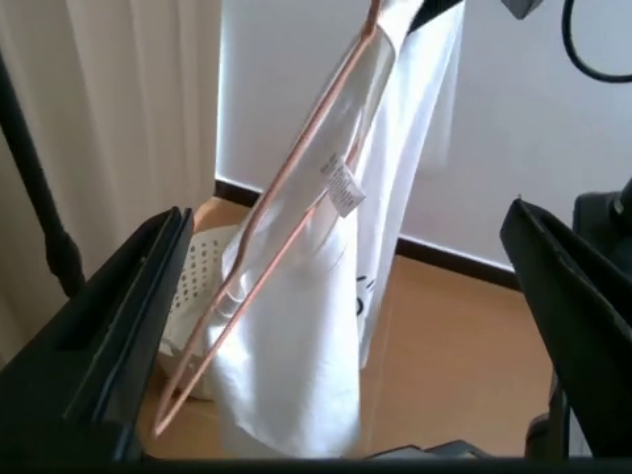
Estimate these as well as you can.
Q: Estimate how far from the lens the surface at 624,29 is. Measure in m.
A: The depth is 1.05 m.
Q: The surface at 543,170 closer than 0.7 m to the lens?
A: No.
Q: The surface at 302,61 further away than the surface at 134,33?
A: Yes.
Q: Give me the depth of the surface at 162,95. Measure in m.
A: It's about 1.02 m away.
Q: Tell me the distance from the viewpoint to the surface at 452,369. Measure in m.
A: The depth is 1.37 m.
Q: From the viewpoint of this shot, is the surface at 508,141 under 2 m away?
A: Yes.
